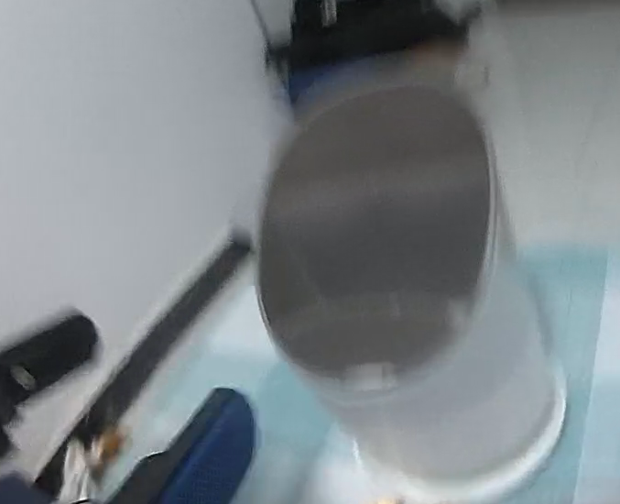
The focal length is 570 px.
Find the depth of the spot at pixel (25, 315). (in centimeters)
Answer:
The spot at pixel (25, 315) sits about 102.2 centimeters away.
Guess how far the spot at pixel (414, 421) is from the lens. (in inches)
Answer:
It's about 8.1 inches away.
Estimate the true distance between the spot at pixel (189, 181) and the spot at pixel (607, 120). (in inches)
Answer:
Estimated: 41.6 inches.
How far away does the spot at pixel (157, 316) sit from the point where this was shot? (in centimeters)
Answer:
Approximately 124.8 centimeters.
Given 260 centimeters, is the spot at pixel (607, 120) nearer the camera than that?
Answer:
Yep
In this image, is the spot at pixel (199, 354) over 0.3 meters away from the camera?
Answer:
Yep
